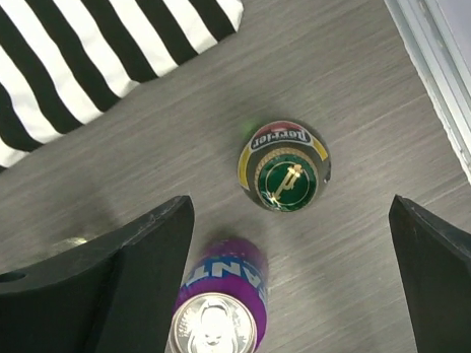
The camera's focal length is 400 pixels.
From the end effector fingertips to the upright purple can located at 219,315 it is 13.1 cm.
